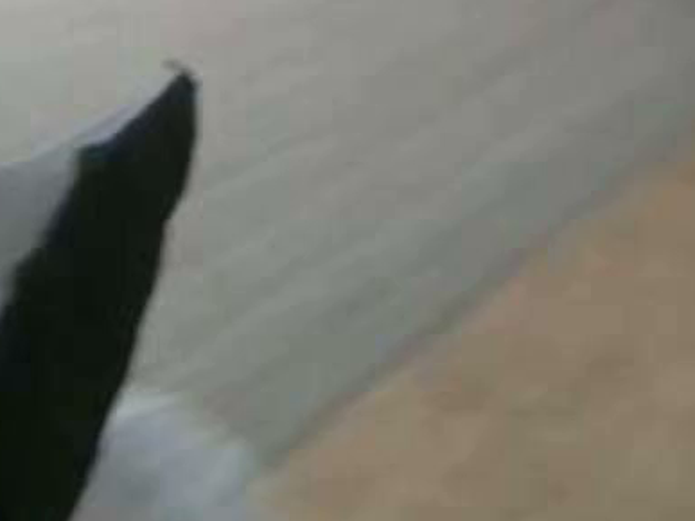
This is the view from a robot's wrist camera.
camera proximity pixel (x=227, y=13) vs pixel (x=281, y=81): pixel (x=281, y=81)
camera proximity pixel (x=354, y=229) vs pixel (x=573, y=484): pixel (x=573, y=484)
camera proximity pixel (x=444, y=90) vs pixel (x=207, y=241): pixel (x=207, y=241)
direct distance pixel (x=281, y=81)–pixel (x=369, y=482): 30.2 inches
